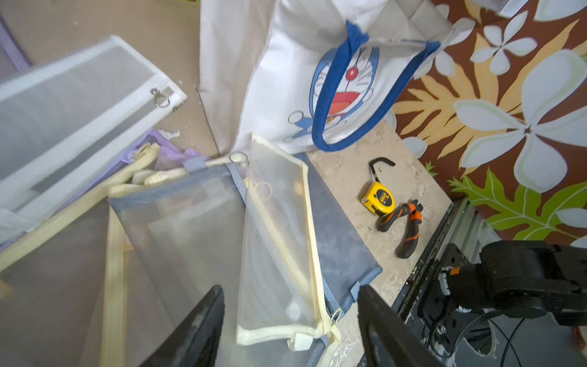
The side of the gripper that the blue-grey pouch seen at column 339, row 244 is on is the right.
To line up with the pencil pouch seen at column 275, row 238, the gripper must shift left.
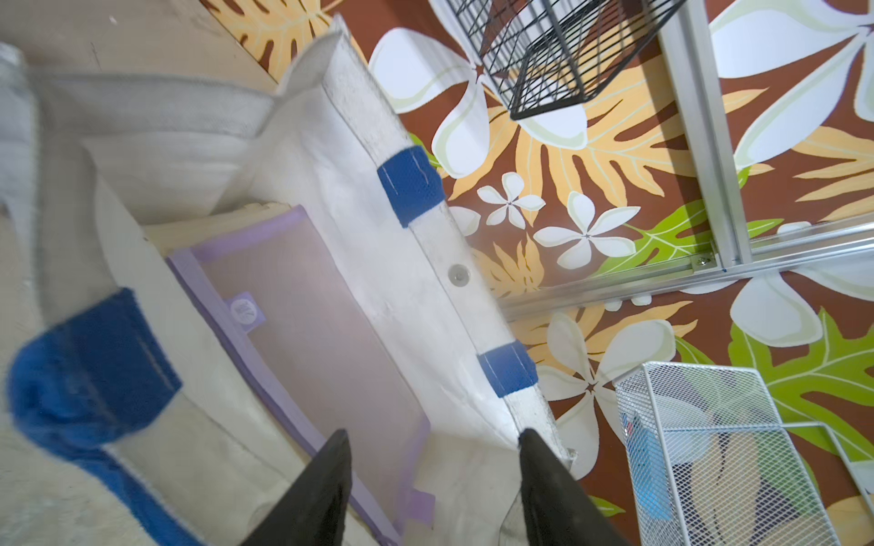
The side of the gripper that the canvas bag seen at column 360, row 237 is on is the left.
